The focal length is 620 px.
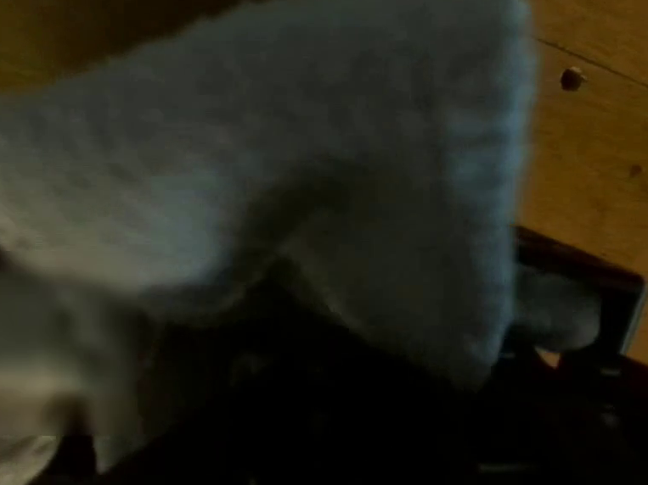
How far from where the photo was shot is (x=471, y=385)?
0.116m

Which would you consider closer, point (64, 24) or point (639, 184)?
point (64, 24)

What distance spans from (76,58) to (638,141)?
0.229 m

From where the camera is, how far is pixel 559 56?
254mm

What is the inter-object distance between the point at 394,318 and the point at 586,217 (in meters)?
0.187

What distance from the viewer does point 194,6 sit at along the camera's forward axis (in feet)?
0.769

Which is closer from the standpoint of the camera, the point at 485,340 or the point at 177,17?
the point at 485,340

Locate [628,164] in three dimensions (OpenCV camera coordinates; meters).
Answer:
(0.128, -0.033, 0.268)

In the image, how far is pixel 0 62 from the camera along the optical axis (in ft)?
0.756

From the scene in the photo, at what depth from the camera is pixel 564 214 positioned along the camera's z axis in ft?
0.884

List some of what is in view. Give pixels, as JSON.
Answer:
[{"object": "box", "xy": [619, 297]}, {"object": "towel", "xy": [310, 102]}]

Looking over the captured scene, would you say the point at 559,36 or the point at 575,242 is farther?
the point at 575,242

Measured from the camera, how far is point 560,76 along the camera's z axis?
0.840ft

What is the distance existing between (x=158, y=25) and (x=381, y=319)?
0.559 feet

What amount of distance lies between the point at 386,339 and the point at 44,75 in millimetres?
185

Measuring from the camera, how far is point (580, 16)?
25.2 cm

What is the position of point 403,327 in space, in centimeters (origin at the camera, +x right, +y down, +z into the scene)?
(1.4, 1.6, 11.4)

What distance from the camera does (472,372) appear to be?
11.5 cm
